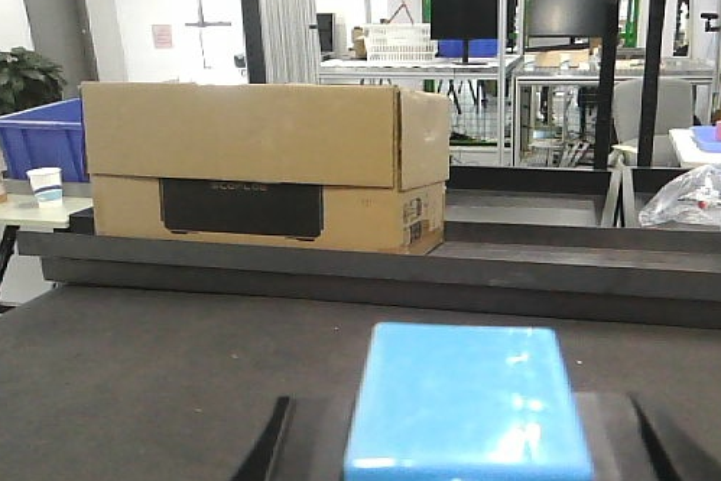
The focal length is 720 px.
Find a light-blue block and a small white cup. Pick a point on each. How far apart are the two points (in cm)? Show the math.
Light-blue block: pixel (468, 473), depth: about 8.3 cm
Small white cup: pixel (45, 179), depth: about 158.6 cm
Difference across the image: about 92.1 cm
Depth difference = 158.6 - 8.3 = 150.3 cm
Distance = sqrt(difference across the image^2 + depth difference^2) = sqrt(92.1^2 + 150.3^2) = 176.3 cm
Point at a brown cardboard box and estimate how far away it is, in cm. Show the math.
Location: (363, 150)
Edges: (88, 161), (447, 171)
Size in the image = sqrt((447 - 88)^2 + (171 - 161)^2) = 359 px
Physical size: about 50.6 cm
Depth = focal length * physical size / size in the image = 720 * 50.6 / 359 = 101.5 cm
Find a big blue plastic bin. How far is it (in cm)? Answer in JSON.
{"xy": [42, 136], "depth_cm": 166.3}
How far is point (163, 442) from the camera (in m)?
0.677
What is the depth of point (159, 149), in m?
0.987
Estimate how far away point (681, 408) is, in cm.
71.1
